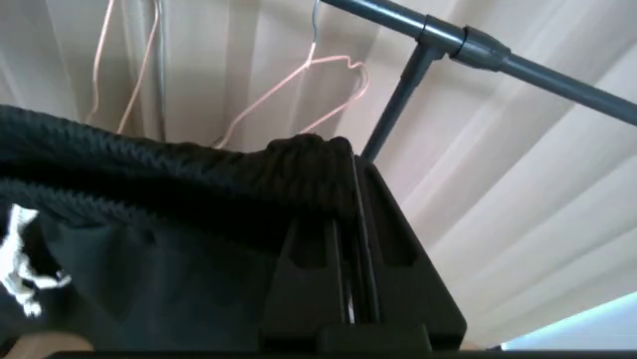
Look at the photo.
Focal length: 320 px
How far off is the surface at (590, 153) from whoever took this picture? ~650 millimetres.
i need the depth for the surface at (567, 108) ~590 millimetres.
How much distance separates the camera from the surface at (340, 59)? ~618 millimetres.
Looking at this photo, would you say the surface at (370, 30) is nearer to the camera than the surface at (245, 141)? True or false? True.
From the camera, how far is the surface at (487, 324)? ~1275 millimetres.
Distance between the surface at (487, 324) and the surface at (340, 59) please ~1218 millimetres.
